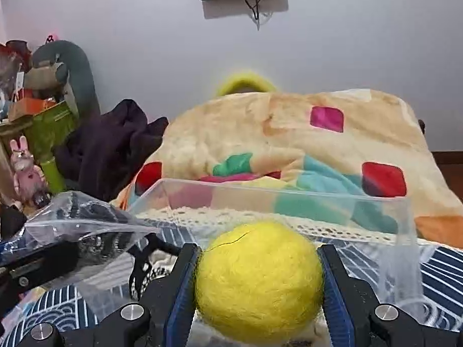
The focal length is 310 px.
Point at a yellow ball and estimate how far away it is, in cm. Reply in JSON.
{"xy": [258, 279], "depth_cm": 9.2}
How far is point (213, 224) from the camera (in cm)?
36.8
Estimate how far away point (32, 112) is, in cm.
126.6
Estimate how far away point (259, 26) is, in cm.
138.5
